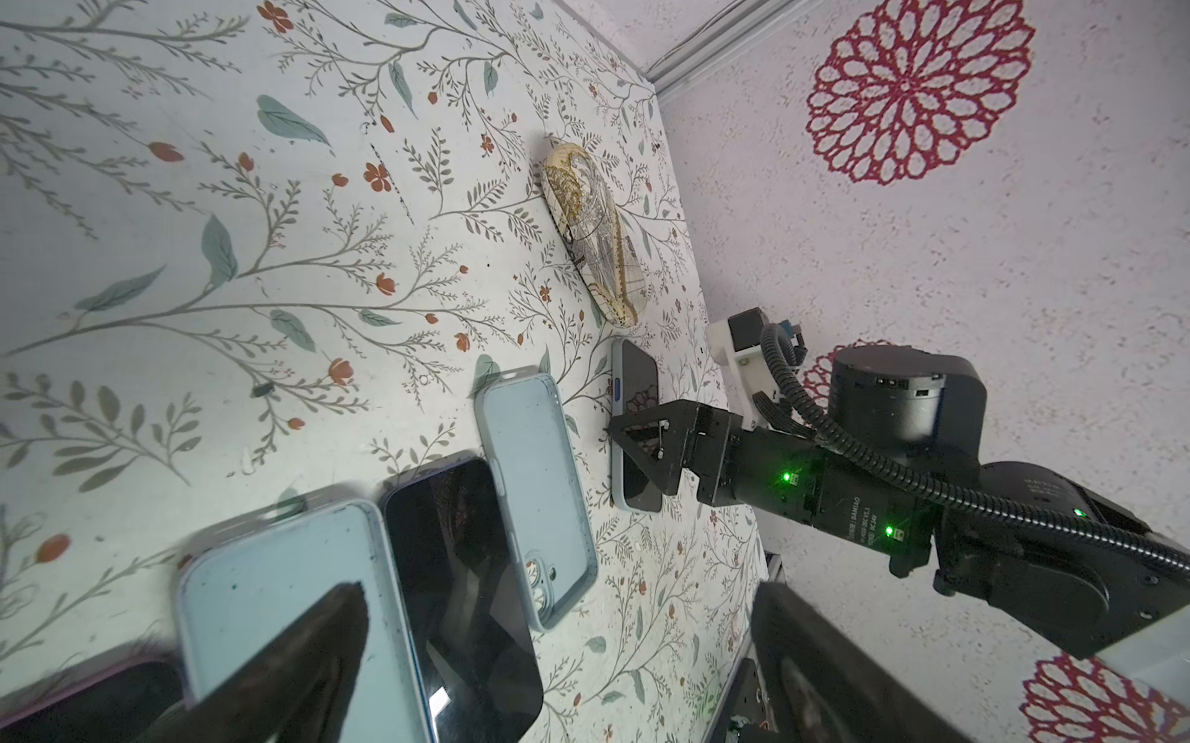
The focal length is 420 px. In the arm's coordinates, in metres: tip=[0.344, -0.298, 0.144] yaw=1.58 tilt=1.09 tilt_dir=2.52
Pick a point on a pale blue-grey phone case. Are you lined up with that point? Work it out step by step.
Pale blue-grey phone case: at (518, 406)
Where the gripper would land if lowered straight down: (332, 566)
Error right in the image ≈ 0.103 m
Error up in the image ≈ 0.086 m
Image right, in the arm's axes = (cos(yaw), sin(yaw)) = (cos(1.58), sin(1.58)) = (-0.009, 1.000)
Image up, in the arm's axes = (-sin(yaw), cos(yaw)) = (-1.000, -0.009)
Move = error right · image right + error up · image up = 0.103 · (-0.009, 1.000) + 0.086 · (-1.000, -0.009) = (-0.087, 0.102) m
New position = tip + move = (0.344, -0.298) + (-0.087, 0.102) = (0.257, -0.196) m
Distance to move = √((-0.087)² + 0.102²) = 0.134 m
Lined up (within 0.02 m)? 0.134 ≥ 0.02, so no
